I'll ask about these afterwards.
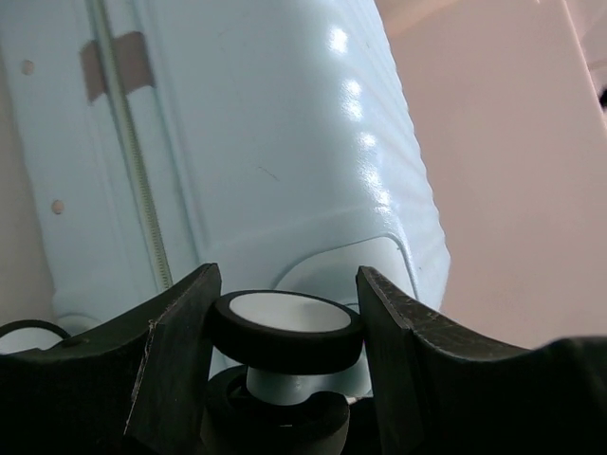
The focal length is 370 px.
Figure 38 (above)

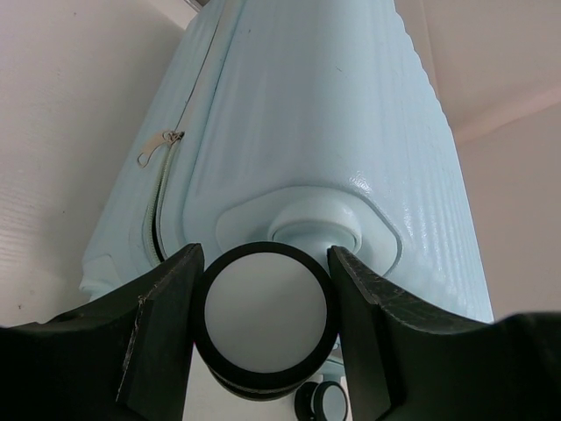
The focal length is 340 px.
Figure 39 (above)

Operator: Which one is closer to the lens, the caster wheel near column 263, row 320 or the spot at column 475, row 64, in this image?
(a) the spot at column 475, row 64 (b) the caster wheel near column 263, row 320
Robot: b
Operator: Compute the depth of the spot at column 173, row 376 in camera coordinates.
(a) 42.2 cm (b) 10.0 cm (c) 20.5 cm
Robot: b
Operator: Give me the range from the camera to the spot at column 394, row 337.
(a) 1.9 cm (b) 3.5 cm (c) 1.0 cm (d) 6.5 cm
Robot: d
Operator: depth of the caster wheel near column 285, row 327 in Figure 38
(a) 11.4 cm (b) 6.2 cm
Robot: a
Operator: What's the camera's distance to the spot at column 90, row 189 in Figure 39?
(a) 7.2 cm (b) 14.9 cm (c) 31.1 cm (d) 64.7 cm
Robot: c
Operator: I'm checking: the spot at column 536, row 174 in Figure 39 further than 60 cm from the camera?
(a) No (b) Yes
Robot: b
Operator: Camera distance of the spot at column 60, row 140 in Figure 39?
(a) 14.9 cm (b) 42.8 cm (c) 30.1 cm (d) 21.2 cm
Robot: c
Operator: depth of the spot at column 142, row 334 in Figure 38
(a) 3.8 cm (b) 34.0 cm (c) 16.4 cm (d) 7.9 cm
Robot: d
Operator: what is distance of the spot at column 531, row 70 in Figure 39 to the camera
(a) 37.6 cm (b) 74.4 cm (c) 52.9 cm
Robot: b
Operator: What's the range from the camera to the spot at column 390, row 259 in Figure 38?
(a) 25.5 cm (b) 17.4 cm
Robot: b
